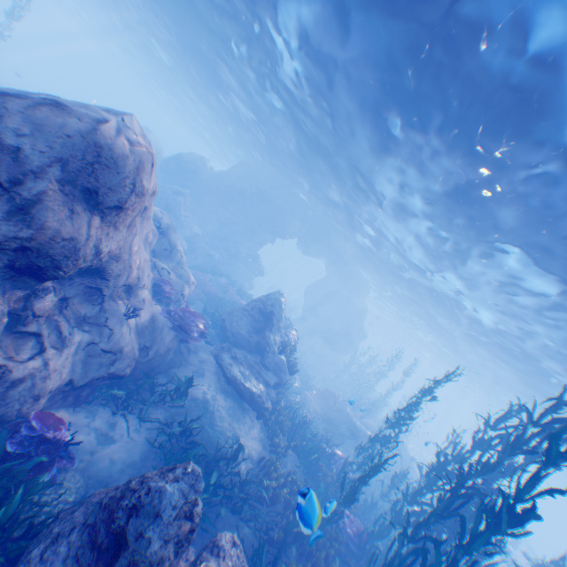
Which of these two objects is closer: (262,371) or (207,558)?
(207,558)

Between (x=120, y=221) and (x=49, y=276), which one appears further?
(x=120, y=221)

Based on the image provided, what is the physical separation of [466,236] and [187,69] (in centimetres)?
2611

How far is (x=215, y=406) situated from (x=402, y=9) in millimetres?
12810

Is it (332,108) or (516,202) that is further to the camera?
(332,108)

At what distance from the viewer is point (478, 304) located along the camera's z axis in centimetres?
1806

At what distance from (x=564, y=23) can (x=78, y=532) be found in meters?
12.1

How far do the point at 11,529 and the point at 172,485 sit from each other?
7.85 feet

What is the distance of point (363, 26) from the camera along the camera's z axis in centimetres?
873

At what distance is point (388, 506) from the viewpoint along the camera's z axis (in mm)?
16016

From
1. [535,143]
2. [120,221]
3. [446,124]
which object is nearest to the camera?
[120,221]

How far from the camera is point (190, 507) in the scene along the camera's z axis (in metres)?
4.40

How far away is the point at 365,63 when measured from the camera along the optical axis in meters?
9.79

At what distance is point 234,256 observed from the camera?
96.2 feet

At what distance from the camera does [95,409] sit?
7652 mm

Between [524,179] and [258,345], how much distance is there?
11.9 meters

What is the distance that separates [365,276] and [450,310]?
14.5m

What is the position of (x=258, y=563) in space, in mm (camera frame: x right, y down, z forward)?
(-620, 6859, 6957)

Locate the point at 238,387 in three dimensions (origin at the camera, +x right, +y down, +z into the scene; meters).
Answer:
(-1.69, 3.93, 10.70)

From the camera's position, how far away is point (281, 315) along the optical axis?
1457cm

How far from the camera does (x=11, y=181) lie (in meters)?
4.38

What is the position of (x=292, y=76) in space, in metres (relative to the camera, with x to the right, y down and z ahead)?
(0.45, -9.96, 13.65)

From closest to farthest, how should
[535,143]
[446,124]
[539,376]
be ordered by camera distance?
1. [535,143]
2. [446,124]
3. [539,376]
